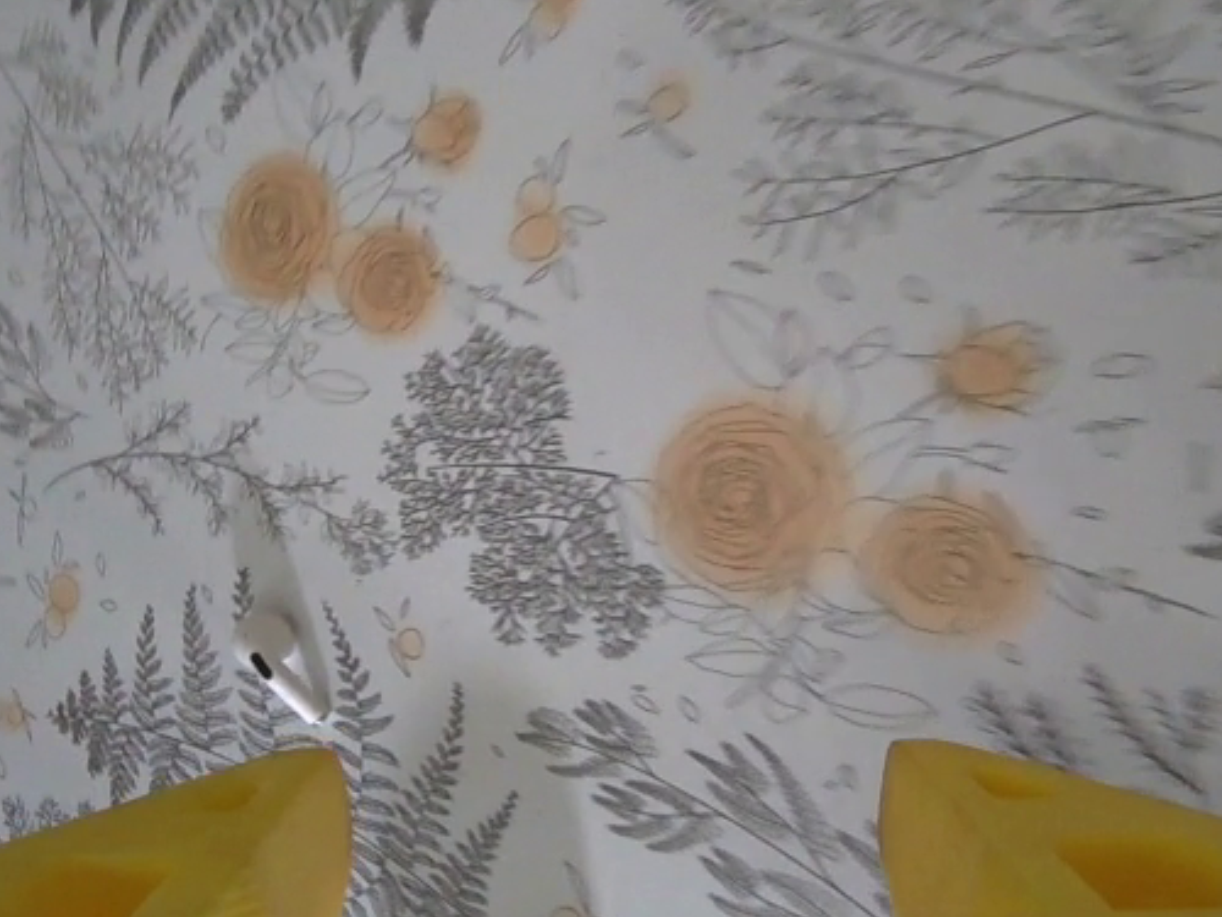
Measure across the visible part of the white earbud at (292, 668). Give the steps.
Actual span ≈ 3.1 cm
Edges: (243, 619), (329, 706)
Span in pixels = √((329 − 243)² + (706 − 619)²) = 122 px
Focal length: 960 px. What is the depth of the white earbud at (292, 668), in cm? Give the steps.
Distance = focal length × actual span / span in pixels = 960 × 3.1 / 122 = 24.4 cm
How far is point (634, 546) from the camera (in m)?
0.211
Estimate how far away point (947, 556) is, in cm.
18.5
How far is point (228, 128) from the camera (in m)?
0.267
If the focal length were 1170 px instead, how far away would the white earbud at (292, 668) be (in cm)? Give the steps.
Distance = focal length × actual span / span in pixels = 1170 × 3.1 / 122 = 29.7 cm
